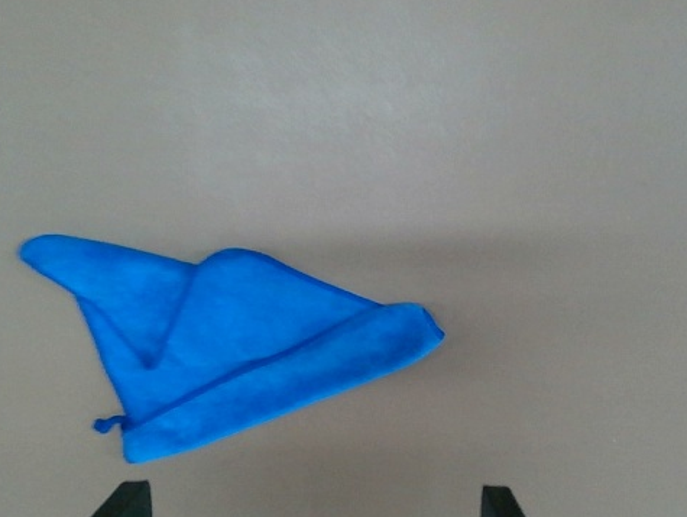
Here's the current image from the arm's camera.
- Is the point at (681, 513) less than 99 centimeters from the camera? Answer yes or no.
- yes
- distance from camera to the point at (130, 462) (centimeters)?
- Around 49.7 centimeters.
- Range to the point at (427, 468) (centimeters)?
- Maybe 50.7 centimeters.
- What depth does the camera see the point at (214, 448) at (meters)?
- About 0.507 meters from the camera.
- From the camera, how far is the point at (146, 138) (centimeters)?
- Around 46.1 centimeters.
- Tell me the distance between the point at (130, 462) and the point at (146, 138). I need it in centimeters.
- Estimated: 28.5 centimeters.
